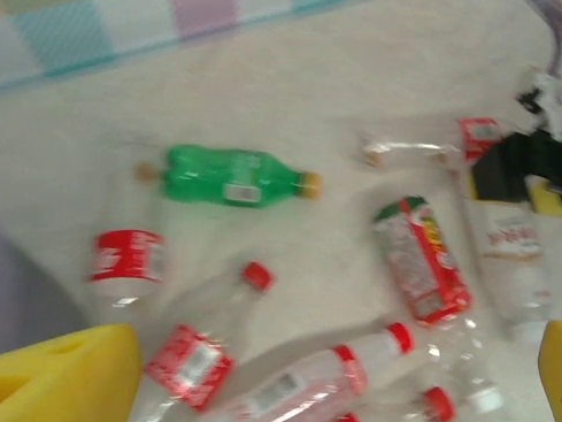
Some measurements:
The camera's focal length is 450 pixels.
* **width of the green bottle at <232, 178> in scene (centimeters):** 6.0
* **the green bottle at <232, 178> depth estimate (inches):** 17.9
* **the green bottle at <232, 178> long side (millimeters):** 159
